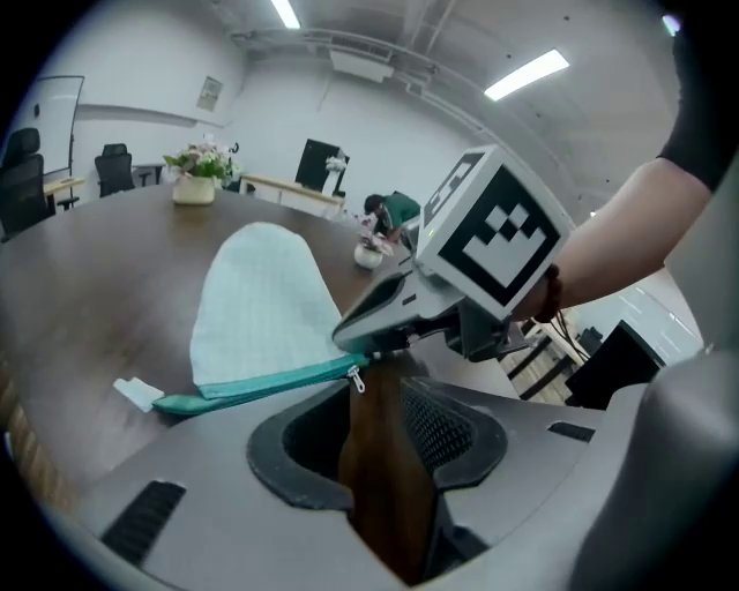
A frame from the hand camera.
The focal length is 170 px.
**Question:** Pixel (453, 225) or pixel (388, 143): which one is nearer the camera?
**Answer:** pixel (453, 225)

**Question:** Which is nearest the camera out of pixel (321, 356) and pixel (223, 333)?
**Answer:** pixel (223, 333)

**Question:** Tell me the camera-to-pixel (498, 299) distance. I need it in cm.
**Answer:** 10.4 cm

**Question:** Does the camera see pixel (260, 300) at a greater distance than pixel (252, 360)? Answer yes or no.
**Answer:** yes

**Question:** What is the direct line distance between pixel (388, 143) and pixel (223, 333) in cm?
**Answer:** 370.3 cm

